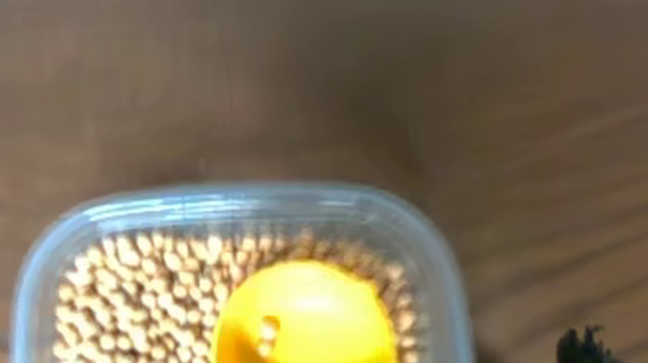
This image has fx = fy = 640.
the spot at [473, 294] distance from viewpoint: 30.5 cm
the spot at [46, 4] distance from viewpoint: 33.3 cm
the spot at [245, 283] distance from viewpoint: 24.0 cm
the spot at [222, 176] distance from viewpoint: 31.3 cm
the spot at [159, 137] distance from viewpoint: 31.6 cm
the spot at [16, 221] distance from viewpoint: 30.0 cm
